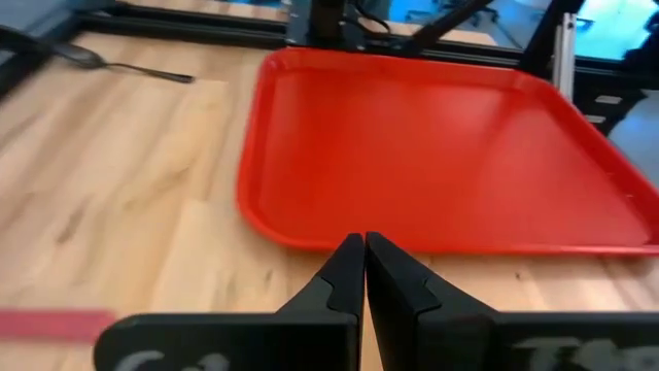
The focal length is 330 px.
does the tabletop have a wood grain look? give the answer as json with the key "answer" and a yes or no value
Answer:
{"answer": "yes"}
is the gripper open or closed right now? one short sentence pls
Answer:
the gripper is closed, with its fingers together.
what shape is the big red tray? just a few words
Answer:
rectangular with rounded corners
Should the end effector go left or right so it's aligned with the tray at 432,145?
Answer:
right
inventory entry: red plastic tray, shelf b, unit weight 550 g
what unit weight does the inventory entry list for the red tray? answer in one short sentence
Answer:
the listed unit weight is 550 g.
